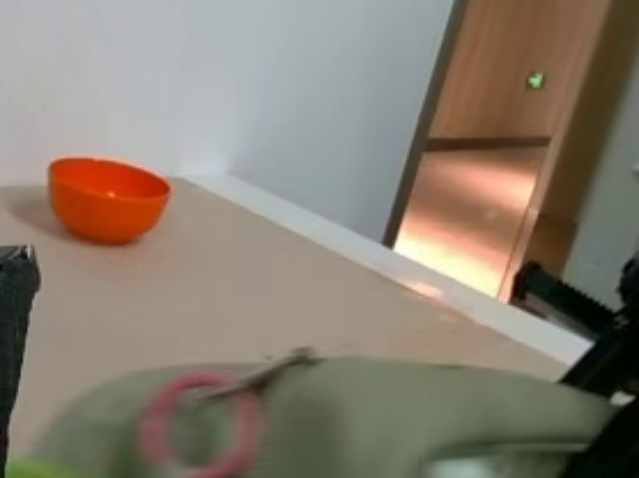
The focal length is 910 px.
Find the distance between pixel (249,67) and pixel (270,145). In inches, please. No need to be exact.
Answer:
5 inches
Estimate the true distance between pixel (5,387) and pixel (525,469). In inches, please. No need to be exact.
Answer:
7 inches
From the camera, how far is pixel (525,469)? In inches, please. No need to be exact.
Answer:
10 inches
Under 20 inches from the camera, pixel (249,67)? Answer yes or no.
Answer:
no
